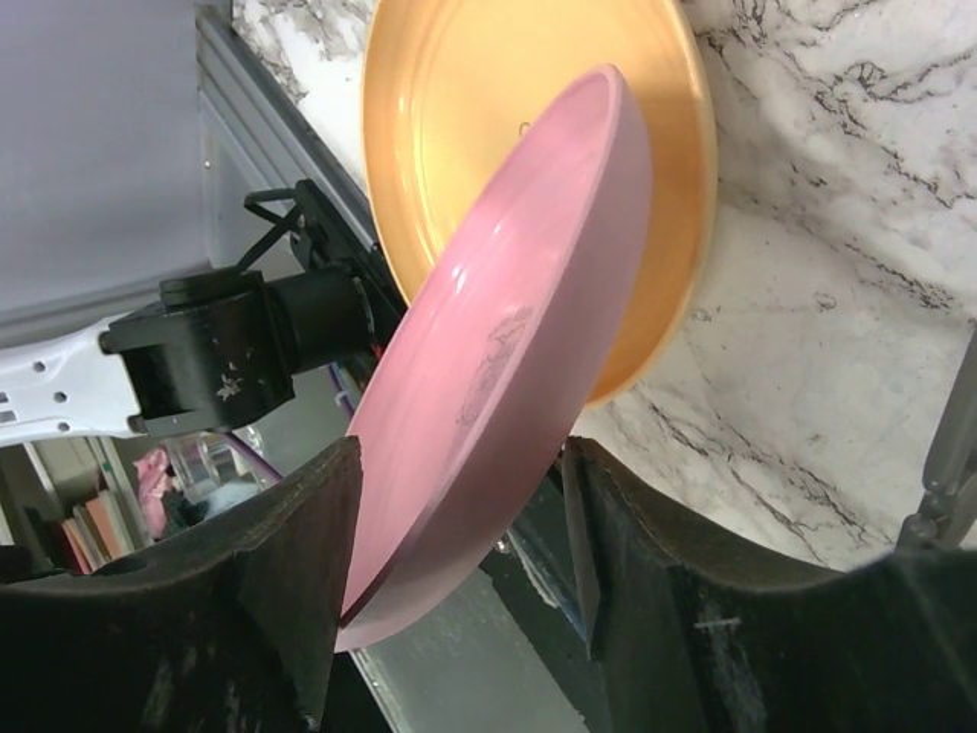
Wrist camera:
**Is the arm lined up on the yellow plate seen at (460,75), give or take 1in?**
yes

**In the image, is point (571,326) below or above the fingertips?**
above

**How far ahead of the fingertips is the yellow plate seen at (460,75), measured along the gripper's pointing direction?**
about 0.191m

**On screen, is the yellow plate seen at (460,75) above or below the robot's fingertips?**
above

